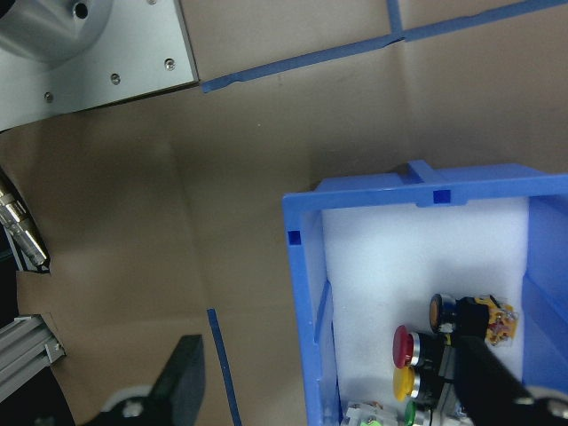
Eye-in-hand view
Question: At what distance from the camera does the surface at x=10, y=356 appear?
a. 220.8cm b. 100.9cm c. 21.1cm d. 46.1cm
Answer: d

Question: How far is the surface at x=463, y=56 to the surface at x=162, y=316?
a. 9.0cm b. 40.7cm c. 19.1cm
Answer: b

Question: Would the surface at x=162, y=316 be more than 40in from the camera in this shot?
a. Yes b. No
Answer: b

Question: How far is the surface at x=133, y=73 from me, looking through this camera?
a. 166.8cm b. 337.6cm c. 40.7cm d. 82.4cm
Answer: c

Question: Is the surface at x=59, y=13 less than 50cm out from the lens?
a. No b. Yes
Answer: b

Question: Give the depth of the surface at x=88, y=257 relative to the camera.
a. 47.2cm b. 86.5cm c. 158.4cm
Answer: a

